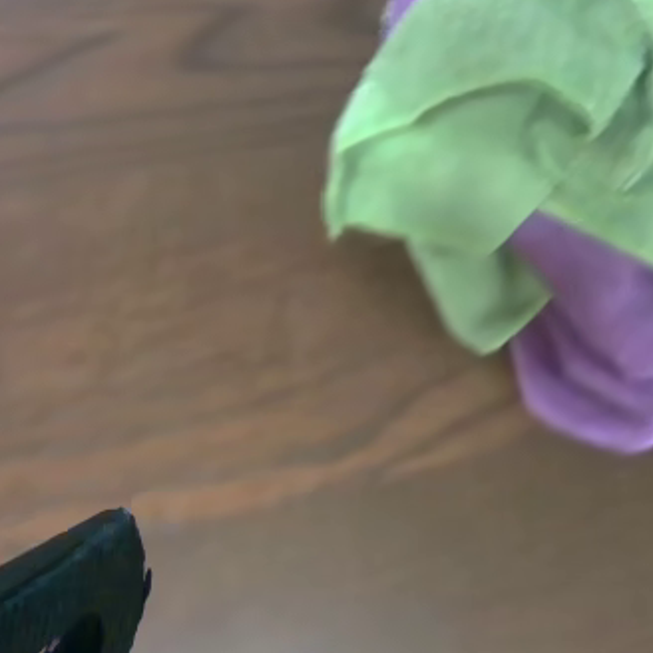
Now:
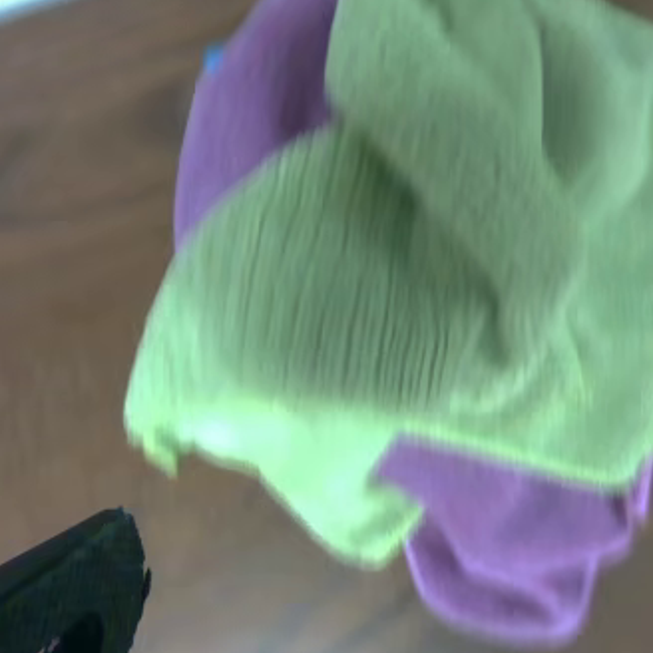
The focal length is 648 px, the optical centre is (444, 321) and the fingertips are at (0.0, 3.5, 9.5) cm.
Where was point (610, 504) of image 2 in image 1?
out of view
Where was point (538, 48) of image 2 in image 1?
out of view
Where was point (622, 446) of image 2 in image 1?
out of view
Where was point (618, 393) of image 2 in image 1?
out of view
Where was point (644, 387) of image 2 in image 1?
out of view
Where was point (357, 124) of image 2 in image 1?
out of view
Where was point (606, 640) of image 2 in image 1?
out of view
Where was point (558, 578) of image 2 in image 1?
[651, 385]
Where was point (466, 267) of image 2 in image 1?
[635, 25]
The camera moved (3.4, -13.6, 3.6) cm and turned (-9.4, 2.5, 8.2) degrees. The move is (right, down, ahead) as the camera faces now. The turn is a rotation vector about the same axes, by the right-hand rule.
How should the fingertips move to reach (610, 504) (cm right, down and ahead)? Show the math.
In image 1: out of view, so can't triangulate
Depth by eye ~ 25.5 cm
Right of the camera = (x - centre x) * depth / focal length = (610 - 444) * 25.5 / 648 = 6.5 cm
Down from the camera = (y - centre y) * depth / focal length = (504 - 321) * 25.5 / 648 = 7.2 cm
From the fingertips = (right, down, depth) - fingertips = (6.5, 7.2, 25.5) - (0.0, 3.5, 9.5) = (6.5, 3.7, 16.0) cm
Between the fingers? no
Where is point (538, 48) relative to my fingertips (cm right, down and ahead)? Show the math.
In image 1: out of view, so can't triangulate
Depth by eye ~ 19.8 cm
Right of the camera = (x - centre x) * depth / focal length = (538 - 444) * 19.8 / 648 = 2.9 cm
Down from the camera = (y - centre y) * depth / focal length = (48 - 321) * 19.8 / 648 = -8.3 cm
From the fingertips = (right, down, depth) - fingertips = (2.9, -8.3, 19.8) - (0.0, 3.5, 9.5) = (2.9, -11.8, 10.3) cm
Between the fingers? no
